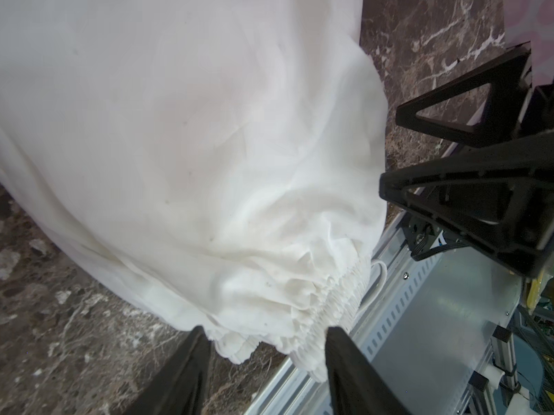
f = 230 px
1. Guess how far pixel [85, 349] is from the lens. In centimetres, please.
14.0
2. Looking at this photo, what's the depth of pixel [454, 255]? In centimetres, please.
40.0
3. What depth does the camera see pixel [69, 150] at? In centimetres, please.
10.7
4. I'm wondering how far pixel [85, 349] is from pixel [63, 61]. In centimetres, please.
15.1
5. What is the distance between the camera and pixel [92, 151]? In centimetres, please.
11.1
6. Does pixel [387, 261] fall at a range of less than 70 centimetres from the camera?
Yes
